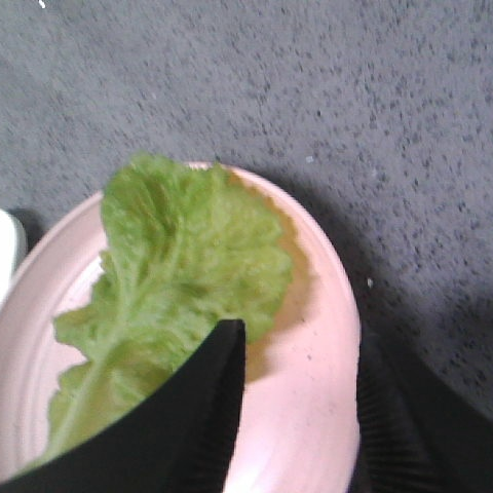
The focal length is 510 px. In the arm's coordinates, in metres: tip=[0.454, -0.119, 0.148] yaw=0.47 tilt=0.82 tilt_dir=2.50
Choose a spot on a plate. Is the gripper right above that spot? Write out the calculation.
Plate: at (298, 433)
Going straight down, the gripper lands at: (396, 382)
Gap right in the picture ≈ -0.038 m
Gap up in the picture ≈ -0.020 m
Picture right, in the arm's axes = (cos(yaw), sin(yaw)) = (cos(0.47), sin(0.47)) = (0.892, 0.453)
Picture up, in the arm's axes = (-sin(yaw), cos(yaw)) = (-0.453, 0.892)
Move = gap right × picture right + gap up × picture up = -0.038 × (0.892, 0.453) + (-0.020) × (-0.453, 0.892) = (-0.025, -0.035) m
Goal = tip + move = (0.454, -0.119) + (-0.025, -0.035) = (0.429, -0.154) m
Distance to move = √((-0.025)² + (-0.035)²) = 0.043 m
Lined up (within 0.02 m)? 0.043 ≥ 0.02, so no
